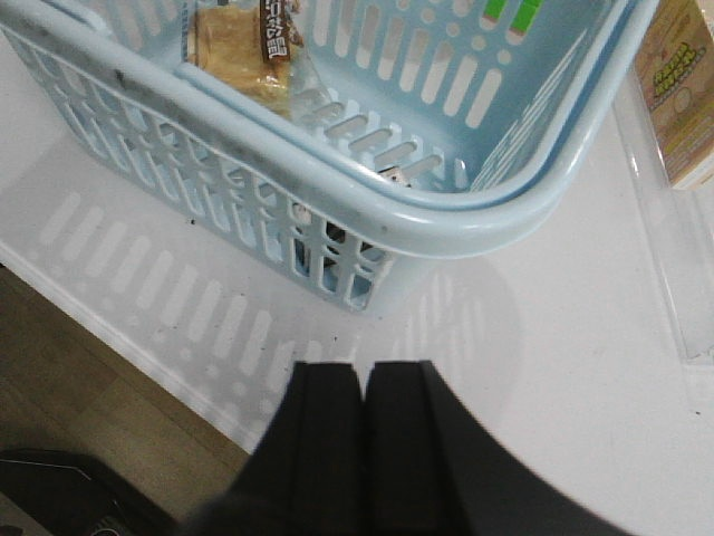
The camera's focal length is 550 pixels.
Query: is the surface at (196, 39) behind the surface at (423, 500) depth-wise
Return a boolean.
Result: True
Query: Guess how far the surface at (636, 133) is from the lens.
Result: 0.462 m
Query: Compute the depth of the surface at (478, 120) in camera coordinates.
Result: 0.399 m
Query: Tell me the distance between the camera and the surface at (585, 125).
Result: 0.208 m
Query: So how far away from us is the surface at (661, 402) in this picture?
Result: 0.362 m
